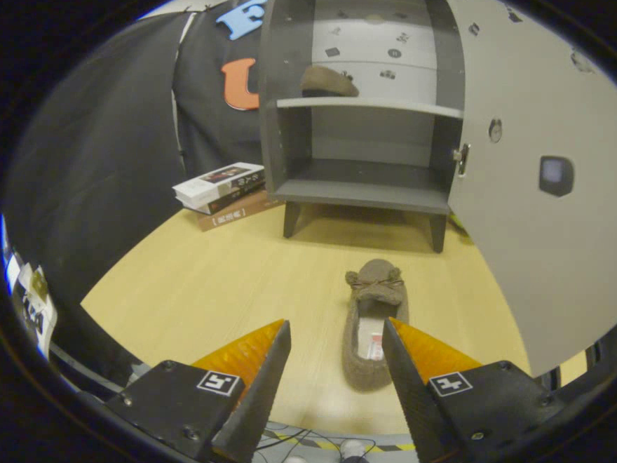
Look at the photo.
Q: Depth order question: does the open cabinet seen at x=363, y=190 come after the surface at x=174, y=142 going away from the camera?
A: No
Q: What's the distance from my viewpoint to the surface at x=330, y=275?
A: Around 41.4 cm
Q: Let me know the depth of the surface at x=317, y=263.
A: Around 44.7 cm
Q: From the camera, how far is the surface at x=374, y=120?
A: Around 54.0 cm
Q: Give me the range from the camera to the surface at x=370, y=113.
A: Around 53.2 cm
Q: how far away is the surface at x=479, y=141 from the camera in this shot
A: Around 23.6 cm
